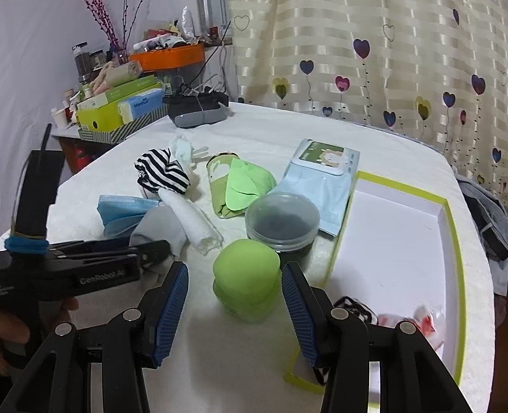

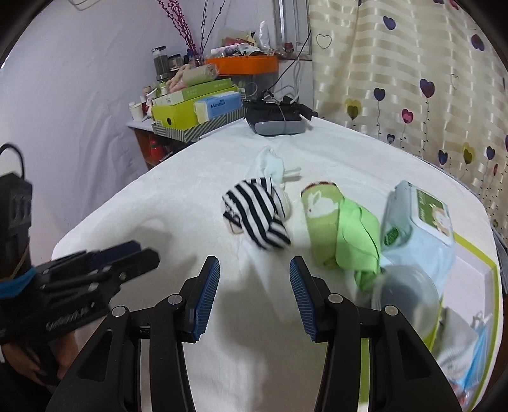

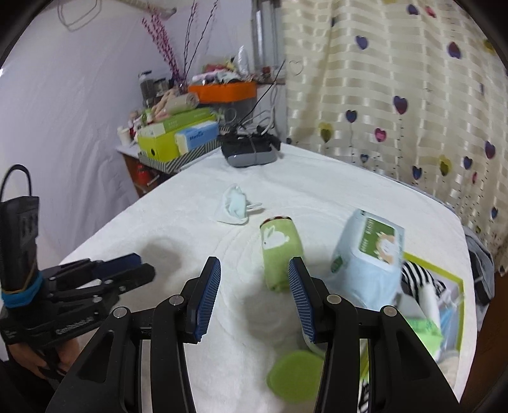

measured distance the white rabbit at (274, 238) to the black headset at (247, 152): 27.5 centimetres
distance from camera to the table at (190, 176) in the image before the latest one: 33.8 centimetres
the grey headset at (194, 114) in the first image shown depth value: 52.8 centimetres
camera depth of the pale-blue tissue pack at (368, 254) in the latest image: 19.1 centimetres
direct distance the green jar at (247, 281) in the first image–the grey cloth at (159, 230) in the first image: 11.7 centimetres
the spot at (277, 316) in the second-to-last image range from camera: 16.5 centimetres
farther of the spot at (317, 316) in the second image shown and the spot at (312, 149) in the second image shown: The spot at (312, 149) in the second image shown
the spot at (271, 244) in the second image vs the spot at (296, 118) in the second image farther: The spot at (296, 118) in the second image
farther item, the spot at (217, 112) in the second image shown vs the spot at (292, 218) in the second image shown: The spot at (217, 112) in the second image shown
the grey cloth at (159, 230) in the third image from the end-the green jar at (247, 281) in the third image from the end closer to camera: The green jar
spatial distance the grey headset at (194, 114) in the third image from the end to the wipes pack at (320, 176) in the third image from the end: 39.0 centimetres
